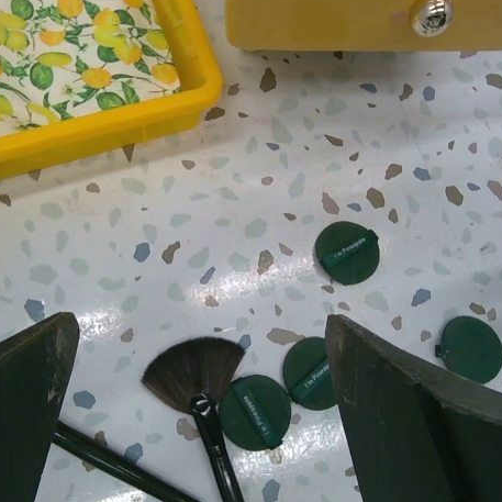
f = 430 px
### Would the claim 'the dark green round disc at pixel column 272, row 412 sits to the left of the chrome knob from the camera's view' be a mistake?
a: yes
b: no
b

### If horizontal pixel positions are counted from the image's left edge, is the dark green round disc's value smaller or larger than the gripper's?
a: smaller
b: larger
b

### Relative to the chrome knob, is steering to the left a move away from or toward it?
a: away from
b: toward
a

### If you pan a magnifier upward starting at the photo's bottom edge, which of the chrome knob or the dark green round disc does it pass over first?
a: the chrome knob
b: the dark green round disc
b

